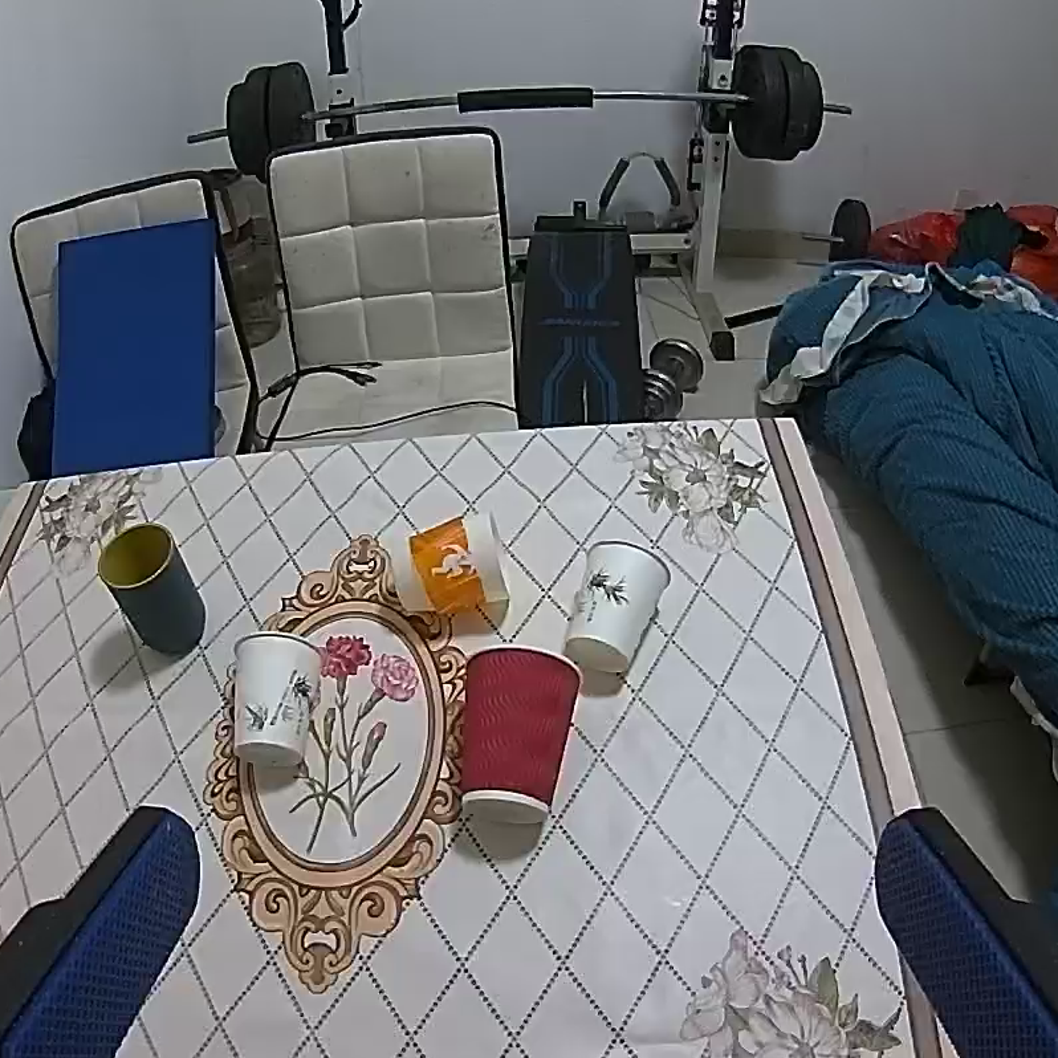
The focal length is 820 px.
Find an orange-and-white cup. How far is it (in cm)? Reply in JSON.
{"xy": [450, 568], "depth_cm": 66.1}
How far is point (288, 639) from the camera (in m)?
0.615
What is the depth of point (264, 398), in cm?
145.6
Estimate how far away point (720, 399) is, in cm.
203.7
